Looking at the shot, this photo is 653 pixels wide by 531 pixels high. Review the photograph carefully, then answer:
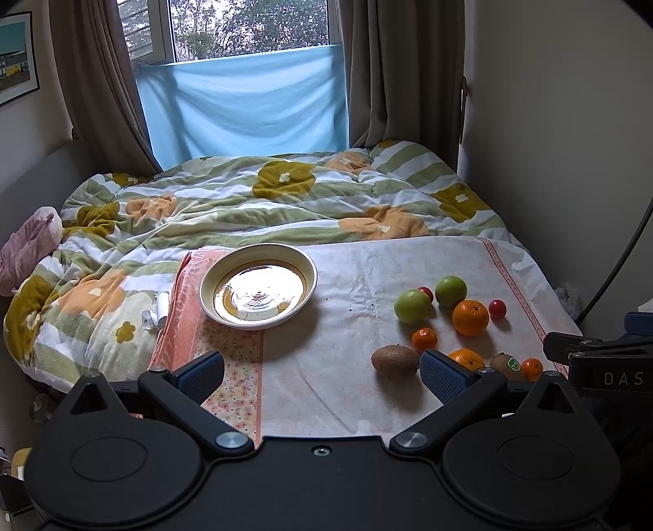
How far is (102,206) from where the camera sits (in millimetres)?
1065

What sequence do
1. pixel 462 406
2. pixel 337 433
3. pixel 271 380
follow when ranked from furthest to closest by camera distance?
pixel 271 380, pixel 337 433, pixel 462 406

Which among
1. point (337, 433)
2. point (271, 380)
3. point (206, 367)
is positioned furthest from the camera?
point (271, 380)

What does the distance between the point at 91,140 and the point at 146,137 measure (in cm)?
34.9

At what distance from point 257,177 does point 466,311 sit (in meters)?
1.057

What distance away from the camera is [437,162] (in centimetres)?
116.2

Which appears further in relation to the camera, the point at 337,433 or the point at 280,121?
the point at 280,121

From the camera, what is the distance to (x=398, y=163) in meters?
1.215

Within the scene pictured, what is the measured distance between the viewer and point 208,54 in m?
1.183

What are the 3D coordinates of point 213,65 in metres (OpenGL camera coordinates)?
(-0.574, 1.120, -1.202)

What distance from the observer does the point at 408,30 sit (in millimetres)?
937

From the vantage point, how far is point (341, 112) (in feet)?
4.786

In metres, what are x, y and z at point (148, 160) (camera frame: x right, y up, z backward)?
(-0.971, 0.676, -1.381)

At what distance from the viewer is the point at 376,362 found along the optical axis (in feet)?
1.239

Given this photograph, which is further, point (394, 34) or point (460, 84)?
point (460, 84)

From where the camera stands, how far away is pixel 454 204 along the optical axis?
40.07 inches

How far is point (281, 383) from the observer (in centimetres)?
39.3

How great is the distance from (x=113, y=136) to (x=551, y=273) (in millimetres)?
2164

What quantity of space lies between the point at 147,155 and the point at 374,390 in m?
1.668

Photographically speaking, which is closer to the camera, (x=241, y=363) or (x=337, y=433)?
(x=337, y=433)

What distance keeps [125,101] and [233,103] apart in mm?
605

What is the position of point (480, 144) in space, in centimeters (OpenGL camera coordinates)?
(72.0, 64.2, -117.2)

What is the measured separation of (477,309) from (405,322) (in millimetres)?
111
